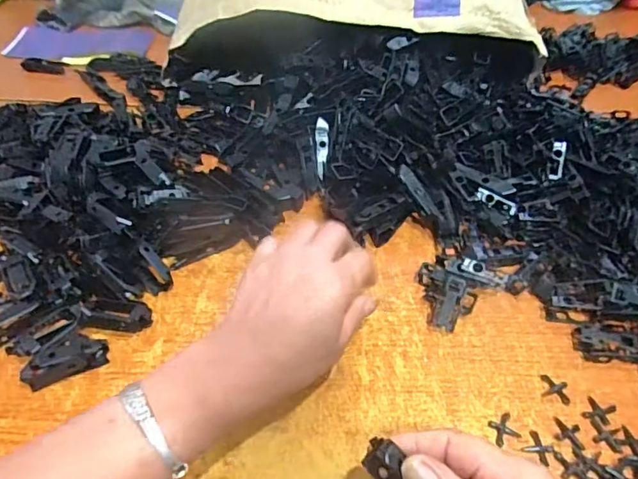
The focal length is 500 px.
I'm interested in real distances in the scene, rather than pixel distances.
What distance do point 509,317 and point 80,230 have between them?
1.158 feet

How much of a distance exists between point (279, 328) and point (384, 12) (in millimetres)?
416

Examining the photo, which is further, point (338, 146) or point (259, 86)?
point (259, 86)

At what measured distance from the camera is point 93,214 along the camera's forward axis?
1.354ft

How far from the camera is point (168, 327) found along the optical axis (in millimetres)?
390

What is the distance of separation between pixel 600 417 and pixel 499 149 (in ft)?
0.849

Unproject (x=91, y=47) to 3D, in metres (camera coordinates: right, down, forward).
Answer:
(-0.366, -0.309, 0.799)

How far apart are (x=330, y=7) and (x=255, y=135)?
0.537ft

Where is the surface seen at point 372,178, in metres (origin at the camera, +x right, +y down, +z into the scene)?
(0.052, -0.060, 0.485)

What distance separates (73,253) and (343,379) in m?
0.247

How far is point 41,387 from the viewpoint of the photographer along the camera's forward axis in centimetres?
35.0

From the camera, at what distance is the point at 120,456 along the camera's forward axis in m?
0.242

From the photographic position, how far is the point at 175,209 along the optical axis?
1.412 ft

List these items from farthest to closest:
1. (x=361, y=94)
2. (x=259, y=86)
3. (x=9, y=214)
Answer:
(x=259, y=86) → (x=361, y=94) → (x=9, y=214)

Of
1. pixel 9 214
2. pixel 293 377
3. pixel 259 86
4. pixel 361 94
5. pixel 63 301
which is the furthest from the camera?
pixel 259 86

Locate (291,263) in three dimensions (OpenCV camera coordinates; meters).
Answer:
(-0.018, 0.016, 0.332)

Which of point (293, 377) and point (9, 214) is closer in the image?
point (293, 377)

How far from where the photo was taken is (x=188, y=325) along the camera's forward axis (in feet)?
1.287

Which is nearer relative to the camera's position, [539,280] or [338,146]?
[539,280]

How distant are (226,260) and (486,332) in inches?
8.88

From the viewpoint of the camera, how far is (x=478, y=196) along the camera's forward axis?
459 mm

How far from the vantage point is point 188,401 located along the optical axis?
0.869 feet

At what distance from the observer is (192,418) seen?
0.261 metres
